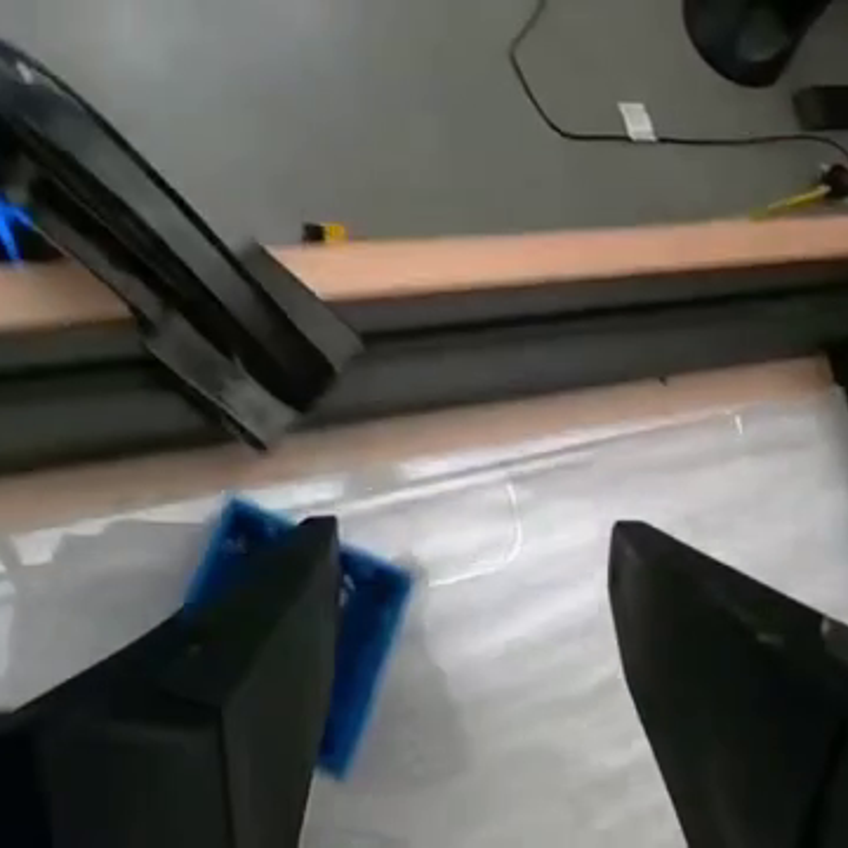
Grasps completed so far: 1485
The dark frame rail near 361,387 — how far ahead of the fingertips along the approach axis? A rough figure will do. Reply in plain English. -> Roughly 34 millimetres ahead of the tips.
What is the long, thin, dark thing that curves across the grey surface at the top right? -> It is a black cable.
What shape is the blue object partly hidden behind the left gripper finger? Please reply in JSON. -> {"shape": "rectangular"}
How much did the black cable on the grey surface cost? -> Can't tell from the photo.
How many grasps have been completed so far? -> So far, 1485 grasps have been completed.
